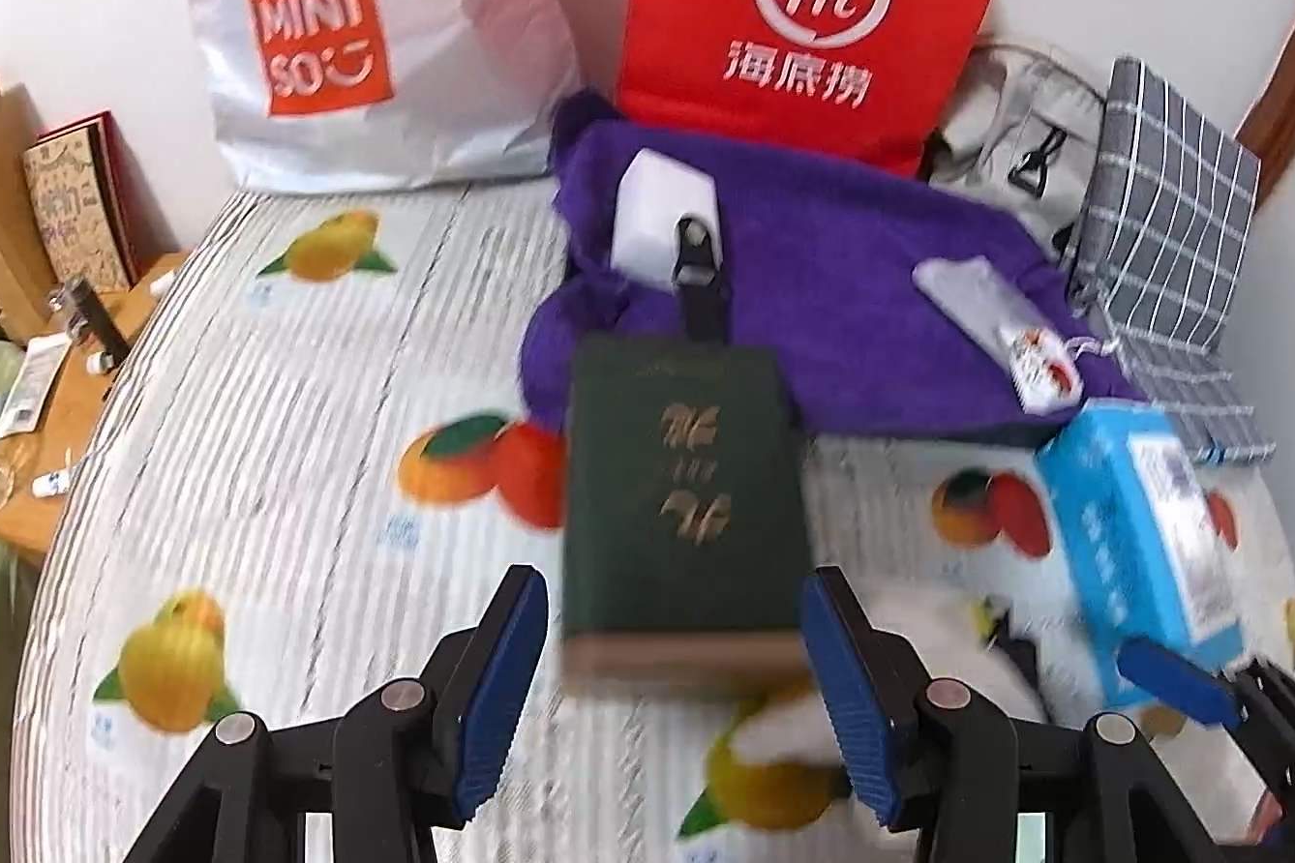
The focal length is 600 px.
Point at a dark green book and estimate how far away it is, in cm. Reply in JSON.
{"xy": [686, 522], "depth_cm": 17.8}
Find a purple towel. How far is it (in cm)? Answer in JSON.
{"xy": [827, 243], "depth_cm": 37.0}
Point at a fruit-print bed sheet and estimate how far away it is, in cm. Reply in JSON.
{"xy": [316, 474], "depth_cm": 22.5}
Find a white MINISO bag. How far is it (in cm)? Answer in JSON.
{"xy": [380, 24], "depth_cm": 21.5}
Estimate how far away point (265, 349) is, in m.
0.253
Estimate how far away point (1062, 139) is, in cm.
35.1
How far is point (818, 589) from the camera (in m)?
0.105
